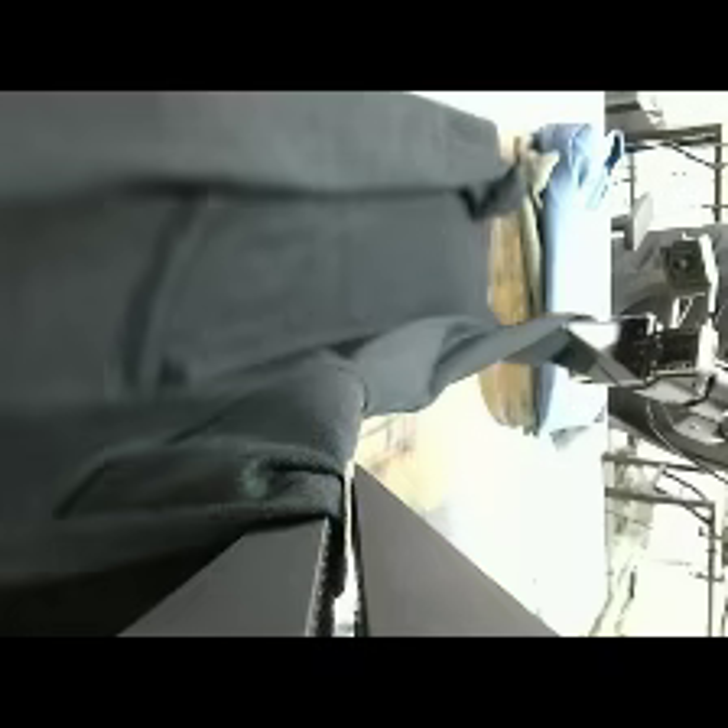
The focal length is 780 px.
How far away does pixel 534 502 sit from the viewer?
0.956 m

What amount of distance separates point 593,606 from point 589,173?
0.688m

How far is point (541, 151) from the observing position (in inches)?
32.37

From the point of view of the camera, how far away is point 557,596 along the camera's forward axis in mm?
1045

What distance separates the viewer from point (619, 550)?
13.491 feet

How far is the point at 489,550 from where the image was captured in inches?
32.87

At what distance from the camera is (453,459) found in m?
0.756

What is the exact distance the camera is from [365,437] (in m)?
0.615

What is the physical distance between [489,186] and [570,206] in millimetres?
128

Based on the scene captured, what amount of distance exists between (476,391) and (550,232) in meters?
0.192

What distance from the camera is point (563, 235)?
0.832 m

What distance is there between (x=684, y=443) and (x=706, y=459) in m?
0.060

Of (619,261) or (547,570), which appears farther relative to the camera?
(619,261)

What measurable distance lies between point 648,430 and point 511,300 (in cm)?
101.2

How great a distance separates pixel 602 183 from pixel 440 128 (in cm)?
32.4

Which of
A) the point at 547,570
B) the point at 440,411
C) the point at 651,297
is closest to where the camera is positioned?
the point at 440,411

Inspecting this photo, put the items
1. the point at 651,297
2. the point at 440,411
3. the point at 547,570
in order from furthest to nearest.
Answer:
the point at 651,297, the point at 547,570, the point at 440,411

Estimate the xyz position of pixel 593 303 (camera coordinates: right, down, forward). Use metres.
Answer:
(0.293, -0.084, 0.903)

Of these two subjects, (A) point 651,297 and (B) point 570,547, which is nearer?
(B) point 570,547

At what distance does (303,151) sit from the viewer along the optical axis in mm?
497

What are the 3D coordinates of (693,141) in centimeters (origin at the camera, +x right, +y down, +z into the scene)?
(118.3, -78.7, 260.8)

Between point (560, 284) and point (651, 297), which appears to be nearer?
point (560, 284)

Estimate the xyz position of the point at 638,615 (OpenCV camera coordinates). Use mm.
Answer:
(1807, 1450, 4717)
